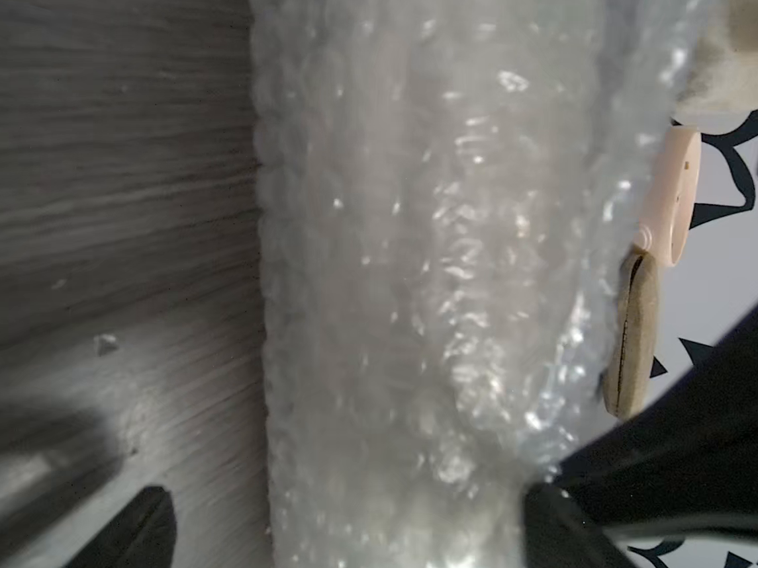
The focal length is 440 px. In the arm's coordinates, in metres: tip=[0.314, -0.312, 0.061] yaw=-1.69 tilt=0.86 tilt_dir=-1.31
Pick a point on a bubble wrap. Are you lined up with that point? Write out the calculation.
Bubble wrap: pixel (478, 20)
Going straight down, the gripper lands at: (226, 442)
Offset right in the image ≈ 0.006 m
Offset up in the image ≈ 0.089 m
Image right, in the arm's axes = (cos(yaw), sin(yaw)) = (cos(-1.69), sin(-1.69)) = (-0.119, -0.993)
Image up, in the arm's axes = (-sin(yaw), cos(yaw)) = (0.993, -0.119)
Move = offset right · image right + offset up · image up = 0.006 · (-0.119, -0.993) + 0.089 · (0.993, -0.119) = (0.088, -0.017) m
Target = tip + move = (0.314, -0.312) + (0.088, -0.017) = (0.402, -0.329) m
Distance to move = √(0.088² + (-0.017)²) = 0.090 m
Lined up (within 0.02 m)? 0.090 ≥ 0.02, so no
